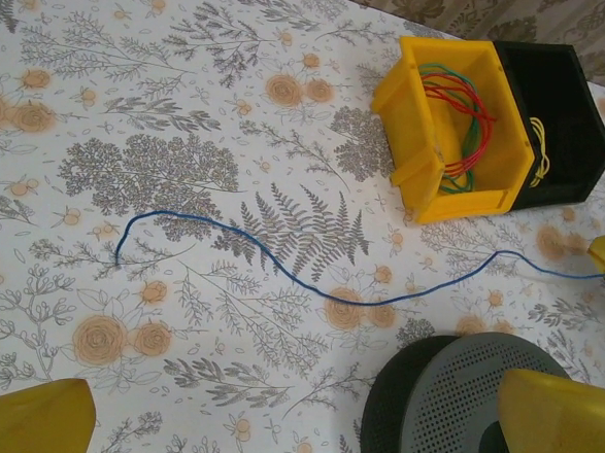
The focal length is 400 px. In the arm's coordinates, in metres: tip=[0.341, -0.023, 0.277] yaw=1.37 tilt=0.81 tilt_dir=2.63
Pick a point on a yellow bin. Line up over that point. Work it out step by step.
Yellow bin: pixel (427, 131)
Where the gripper would land: (197, 381)
Error right in the image ≈ 0.191 m
Error up in the image ≈ 0.218 m
Image right, in the arm's axes = (cos(yaw), sin(yaw)) = (cos(1.37), sin(1.37)) = (0.199, 0.980)
Image up, in the arm's axes = (-sin(yaw), cos(yaw)) = (-0.980, 0.199)
Move = error right × image right + error up × image up = 0.191 × (0.199, 0.980) + 0.218 × (-0.980, 0.199) = (-0.176, 0.231) m
Target = tip + move = (0.341, -0.023) + (-0.176, 0.231) = (0.165, 0.208) m
Distance to move = √((-0.176)² + 0.231²) = 0.290 m
Lined up before moving (within 0.02 m)? 0.290 ≥ 0.02, so no
